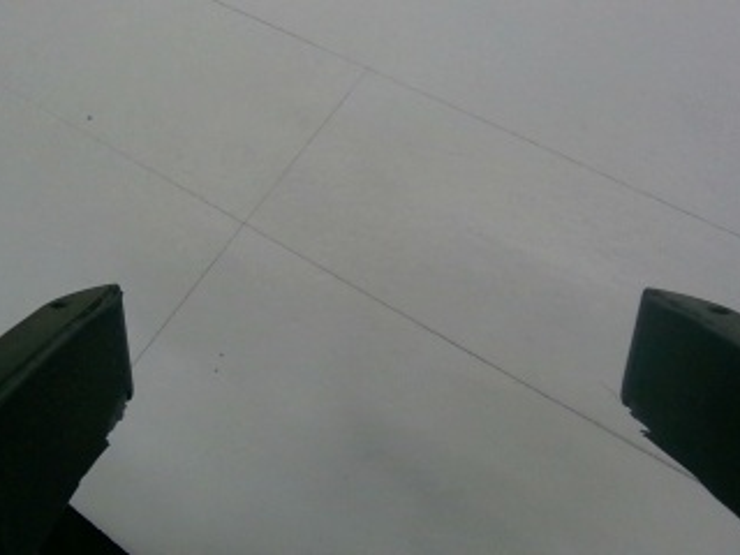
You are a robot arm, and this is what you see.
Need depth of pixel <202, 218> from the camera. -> Pixel <202, 218> sits about 19.2 cm away.
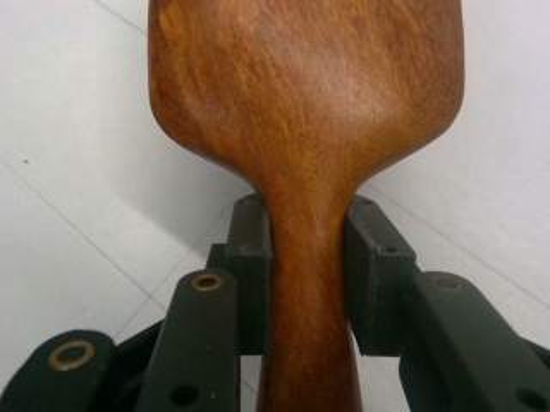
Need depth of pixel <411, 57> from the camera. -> Pixel <411, 57> sits about 8.4 cm away.
